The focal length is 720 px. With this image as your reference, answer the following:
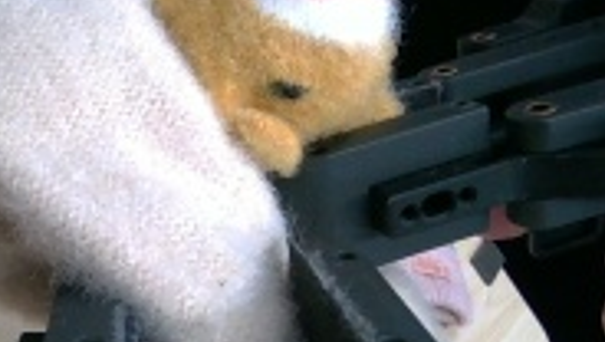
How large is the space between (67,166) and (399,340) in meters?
0.042

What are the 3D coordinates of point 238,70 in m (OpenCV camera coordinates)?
(-0.011, -0.016, 0.116)

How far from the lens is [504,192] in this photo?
5.07 inches

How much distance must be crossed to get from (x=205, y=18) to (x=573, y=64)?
8.0 centimetres

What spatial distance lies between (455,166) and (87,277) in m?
0.070

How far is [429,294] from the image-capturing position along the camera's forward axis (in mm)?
414

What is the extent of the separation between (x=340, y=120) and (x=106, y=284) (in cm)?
5.7

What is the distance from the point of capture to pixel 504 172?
12.8cm

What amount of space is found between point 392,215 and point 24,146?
0.066 metres

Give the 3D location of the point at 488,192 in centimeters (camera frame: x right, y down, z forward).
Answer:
(3.0, 0.4, 12.8)

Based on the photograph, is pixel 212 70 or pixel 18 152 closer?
pixel 18 152

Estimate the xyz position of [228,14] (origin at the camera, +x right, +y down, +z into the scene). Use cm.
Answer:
(-1.2, -2.4, 11.5)

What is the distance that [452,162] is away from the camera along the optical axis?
131 mm

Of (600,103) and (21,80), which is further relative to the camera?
(600,103)

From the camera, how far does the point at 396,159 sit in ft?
0.418

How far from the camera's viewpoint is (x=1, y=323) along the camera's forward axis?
22.4 cm

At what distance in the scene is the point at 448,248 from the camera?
45.1 centimetres

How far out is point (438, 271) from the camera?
42.9cm

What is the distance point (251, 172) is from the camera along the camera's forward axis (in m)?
0.104

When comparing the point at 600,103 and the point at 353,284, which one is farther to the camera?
the point at 600,103
